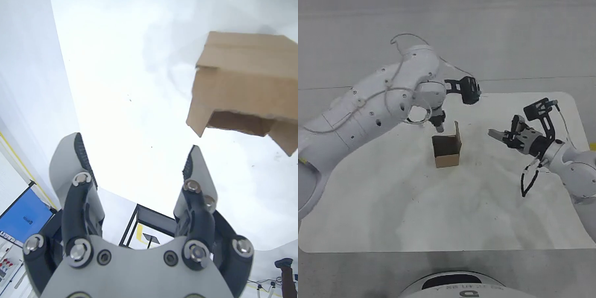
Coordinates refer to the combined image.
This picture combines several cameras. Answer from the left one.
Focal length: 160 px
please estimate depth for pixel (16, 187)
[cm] The distance from the camera to pixel (16, 187) is 255.5 cm.
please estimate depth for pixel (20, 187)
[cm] The distance from the camera to pixel (20, 187) is 262.6 cm.
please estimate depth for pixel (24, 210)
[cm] The distance from the camera to pixel (24, 210) is 290.0 cm.
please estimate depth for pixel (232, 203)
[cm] The distance from the camera to pixel (232, 203) is 37.3 cm.
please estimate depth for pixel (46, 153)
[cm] The distance from the camera to pixel (46, 153) is 203.4 cm.
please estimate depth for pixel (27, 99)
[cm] The distance from the camera to pixel (27, 99) is 143.8 cm.
